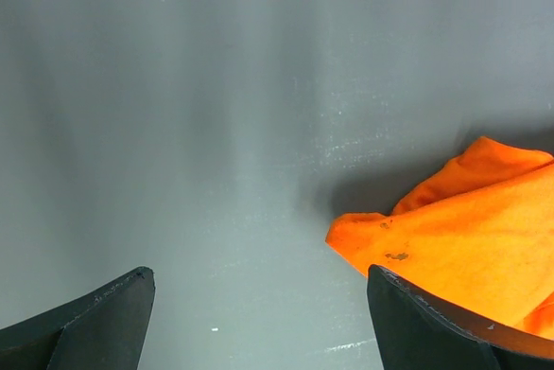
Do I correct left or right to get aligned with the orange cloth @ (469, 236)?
right

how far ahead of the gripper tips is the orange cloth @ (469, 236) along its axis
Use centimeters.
4.8 centimeters

